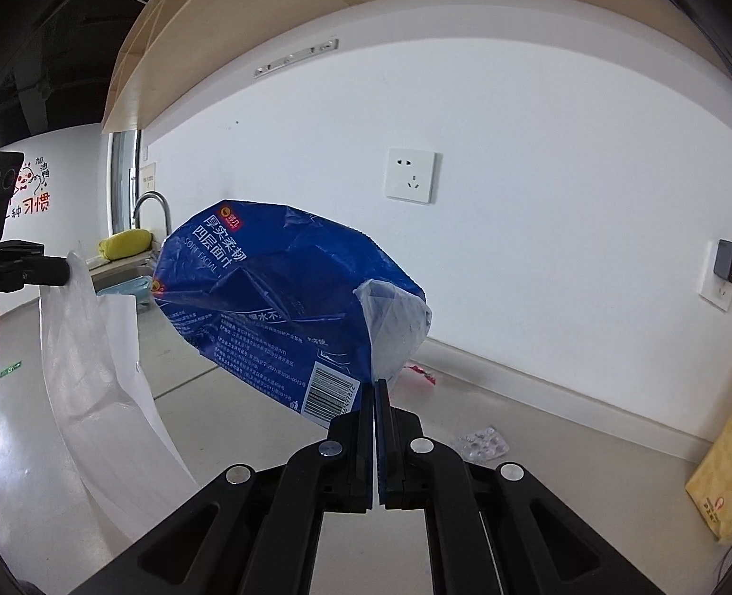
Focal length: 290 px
**Question:** i need the depth for the point at (223, 387)
I need it in inches.
**Answer:** 16.5

**Question:** Along the viewing direction, how far away is the point at (172, 369) in inches?
**Answer:** 17.1

**Question:** Camera-to-blue tissue wrapper at (275, 308) range in inches?
**Answer:** 5.1

**Question:** Relative to the camera, is the point at (291, 73) farther off than the point at (564, 296)?
**Answer:** yes

**Question:** Distance of the point at (223, 387) relative to the blue tissue wrapper at (275, 308) in inches?
**Answer:** 14.7

**Question:** Give the range difference of the point at (221, 186) relative to the point at (609, 297). I need it in inches.
**Answer:** 17.9

